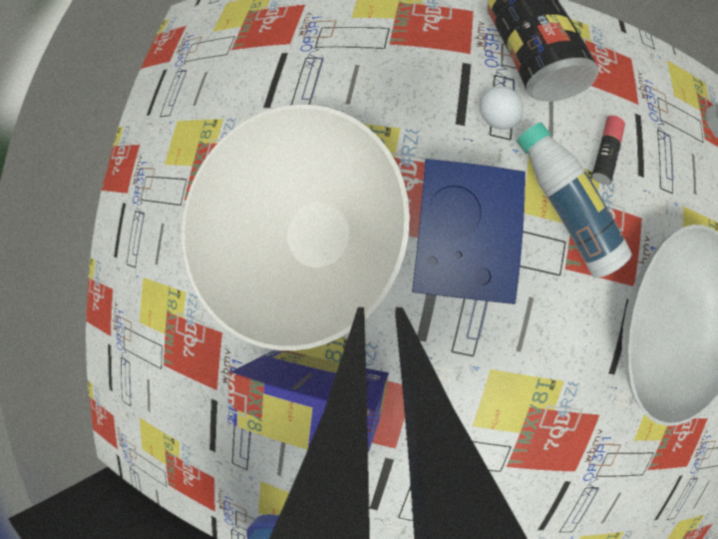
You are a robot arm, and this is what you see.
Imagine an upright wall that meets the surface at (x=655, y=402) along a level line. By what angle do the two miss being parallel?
39°
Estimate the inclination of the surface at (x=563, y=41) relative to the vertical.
84°
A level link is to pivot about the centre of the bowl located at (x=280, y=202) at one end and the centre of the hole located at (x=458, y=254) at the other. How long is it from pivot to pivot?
12 centimeters
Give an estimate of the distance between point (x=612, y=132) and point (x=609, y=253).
12 centimeters
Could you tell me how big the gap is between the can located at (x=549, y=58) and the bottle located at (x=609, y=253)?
3 centimeters
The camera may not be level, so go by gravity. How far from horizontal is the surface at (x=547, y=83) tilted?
90°
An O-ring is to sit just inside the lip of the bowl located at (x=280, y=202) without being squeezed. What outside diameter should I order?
17 centimeters
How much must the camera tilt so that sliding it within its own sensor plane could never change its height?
11°
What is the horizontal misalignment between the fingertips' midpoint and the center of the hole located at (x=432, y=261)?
3 centimeters
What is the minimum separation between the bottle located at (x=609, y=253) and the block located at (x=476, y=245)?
3 centimeters
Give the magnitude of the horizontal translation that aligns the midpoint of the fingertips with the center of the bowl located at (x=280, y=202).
9 centimeters
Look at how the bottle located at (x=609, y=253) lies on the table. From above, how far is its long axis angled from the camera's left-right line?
57°
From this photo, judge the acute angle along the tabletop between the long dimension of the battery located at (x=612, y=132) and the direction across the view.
63°
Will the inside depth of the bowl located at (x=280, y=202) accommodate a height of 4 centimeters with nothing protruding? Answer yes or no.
Yes
